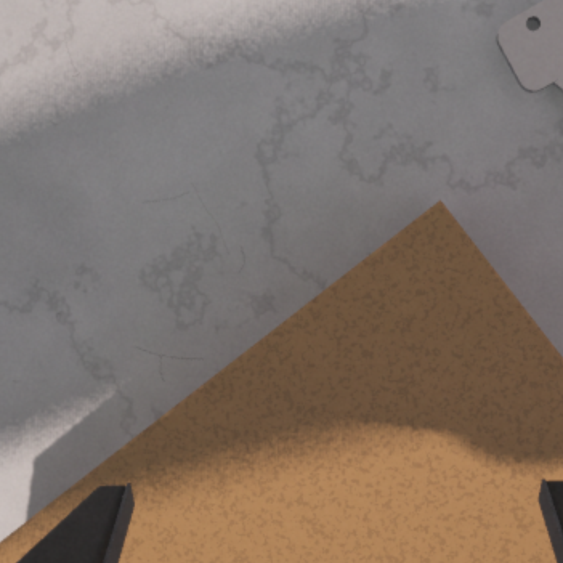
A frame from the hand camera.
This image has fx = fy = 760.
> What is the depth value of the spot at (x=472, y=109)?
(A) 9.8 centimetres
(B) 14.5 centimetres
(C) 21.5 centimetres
(C) 21.5 centimetres
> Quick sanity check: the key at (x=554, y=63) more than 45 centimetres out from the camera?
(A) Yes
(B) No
(B) No
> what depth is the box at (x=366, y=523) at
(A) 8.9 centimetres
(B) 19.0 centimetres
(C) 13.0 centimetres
(B) 19.0 centimetres
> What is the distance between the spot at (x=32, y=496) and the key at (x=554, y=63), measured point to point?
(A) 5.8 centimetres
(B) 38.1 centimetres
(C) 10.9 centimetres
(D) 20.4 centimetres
(D) 20.4 centimetres
